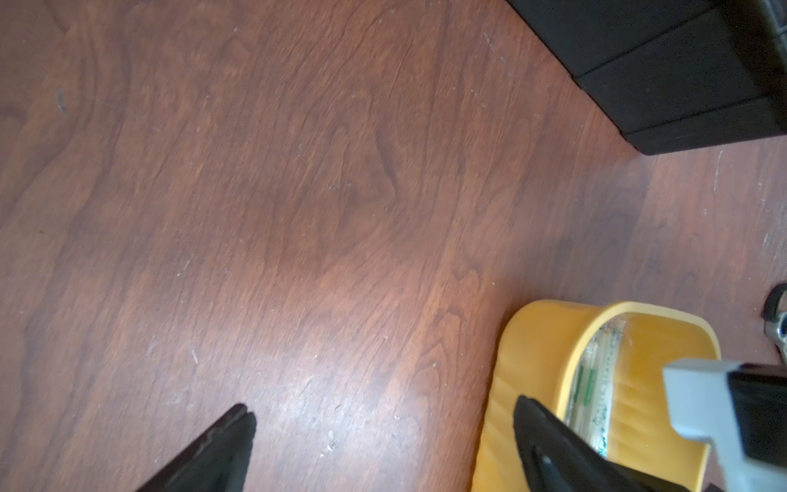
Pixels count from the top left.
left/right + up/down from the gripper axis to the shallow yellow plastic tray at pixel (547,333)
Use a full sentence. To line the gripper up with the shallow yellow plastic tray at pixel (547,333) in its own frame, it should move 3.9 in to the right and 1.3 in down.
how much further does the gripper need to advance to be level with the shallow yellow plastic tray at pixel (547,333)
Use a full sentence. Depth-wise, along the approach, the shallow yellow plastic tray at pixel (547,333) lies in front of the fingers by 2.7 in.
